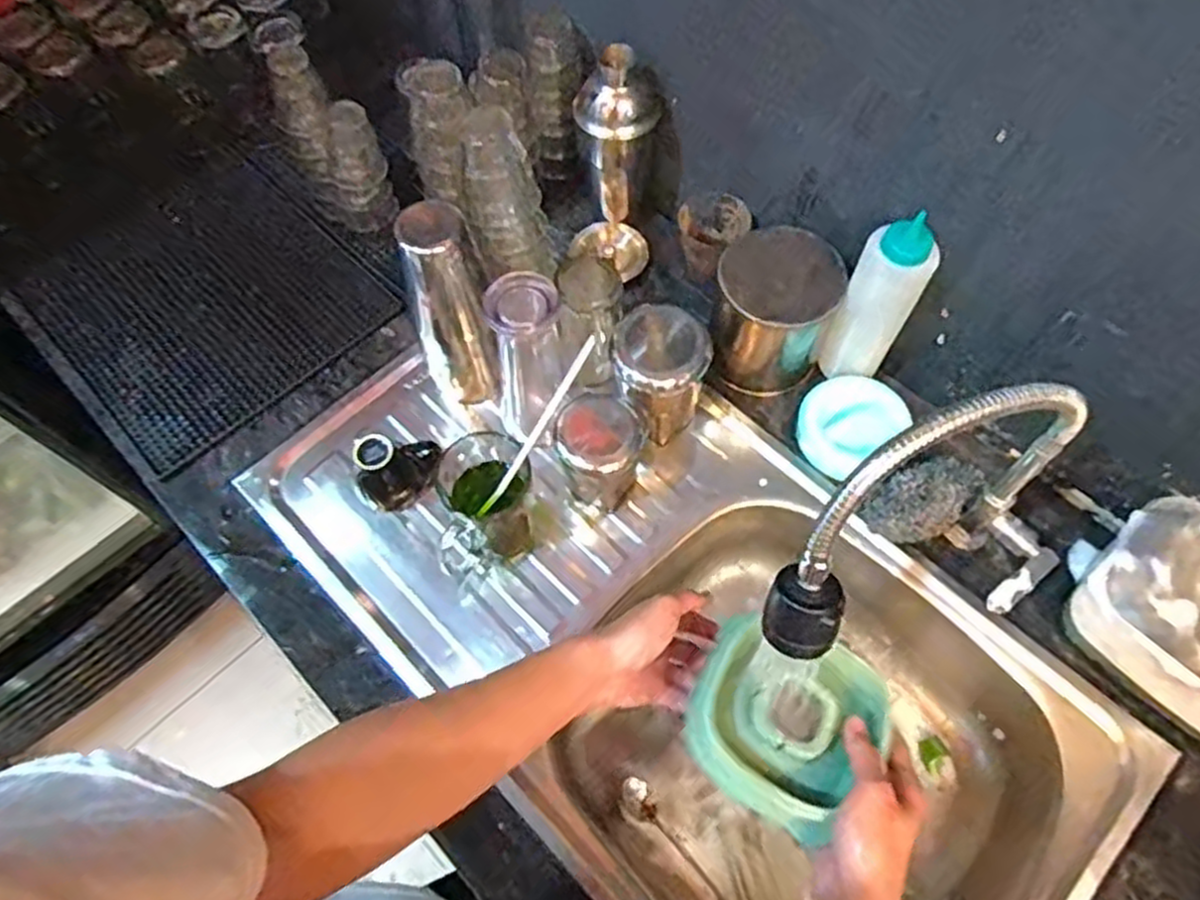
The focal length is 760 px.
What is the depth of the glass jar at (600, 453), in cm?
68.3
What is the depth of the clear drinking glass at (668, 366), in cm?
70.1
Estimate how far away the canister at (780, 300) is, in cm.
73.4
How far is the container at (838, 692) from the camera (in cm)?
54.8
